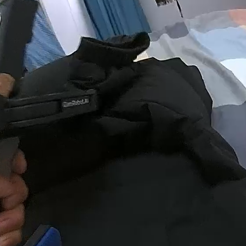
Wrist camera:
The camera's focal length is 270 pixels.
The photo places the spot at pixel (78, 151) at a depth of 29 cm.
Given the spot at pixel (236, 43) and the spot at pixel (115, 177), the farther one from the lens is the spot at pixel (236, 43).
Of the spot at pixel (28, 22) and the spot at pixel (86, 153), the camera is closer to the spot at pixel (28, 22).
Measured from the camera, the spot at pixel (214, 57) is 53 cm away.
